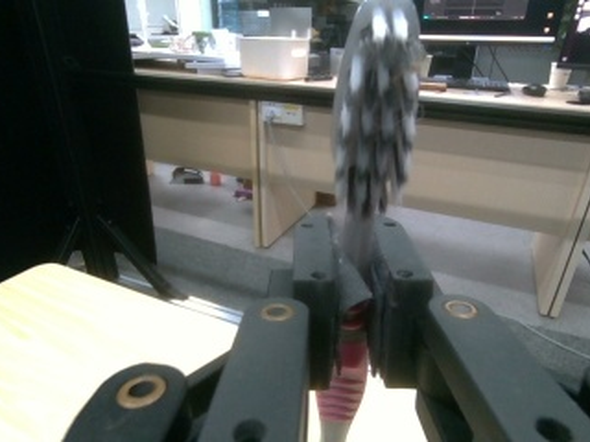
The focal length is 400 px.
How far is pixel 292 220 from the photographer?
1978 mm

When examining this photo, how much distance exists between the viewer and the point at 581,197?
1.21 m

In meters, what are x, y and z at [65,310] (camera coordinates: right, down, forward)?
(-0.265, 0.103, 0.469)

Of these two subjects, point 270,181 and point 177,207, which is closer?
point 270,181

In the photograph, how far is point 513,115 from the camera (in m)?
0.82

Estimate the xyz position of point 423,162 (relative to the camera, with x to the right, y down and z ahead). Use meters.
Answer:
(0.447, -0.203, 1.384)

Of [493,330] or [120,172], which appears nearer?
[493,330]

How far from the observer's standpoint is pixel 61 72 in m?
1.22

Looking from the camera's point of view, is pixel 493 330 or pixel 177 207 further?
pixel 177 207

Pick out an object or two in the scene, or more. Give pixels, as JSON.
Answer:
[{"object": "toothbrush", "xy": [375, 102]}]

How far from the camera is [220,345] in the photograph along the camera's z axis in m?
0.42

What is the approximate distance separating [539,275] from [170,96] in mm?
1685

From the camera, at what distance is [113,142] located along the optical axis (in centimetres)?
131.6

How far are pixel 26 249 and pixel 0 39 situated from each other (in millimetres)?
633

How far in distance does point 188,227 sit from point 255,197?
1.639ft

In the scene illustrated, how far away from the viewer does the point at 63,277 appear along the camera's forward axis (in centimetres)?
53.0

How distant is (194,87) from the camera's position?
111.1cm

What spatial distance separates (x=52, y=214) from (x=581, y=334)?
1869 mm
